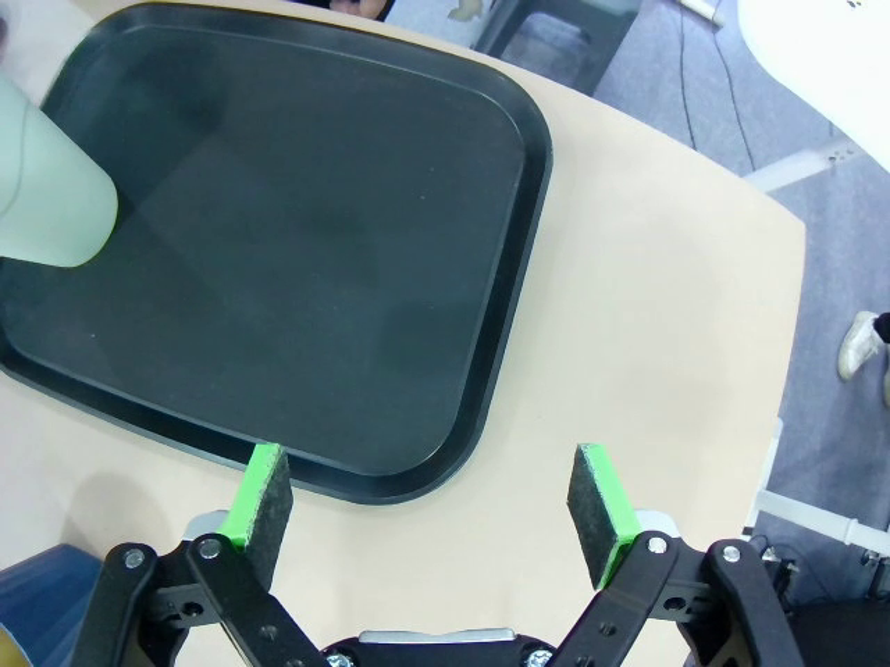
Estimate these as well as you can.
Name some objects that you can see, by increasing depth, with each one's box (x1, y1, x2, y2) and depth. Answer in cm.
1. light green cup: [0, 75, 117, 267]; 18.9 cm
2. black tray: [0, 4, 551, 503]; 27.2 cm
3. white table: [0, 0, 804, 645]; 30.6 cm
4. white shoe: [837, 311, 884, 381]; 132.1 cm

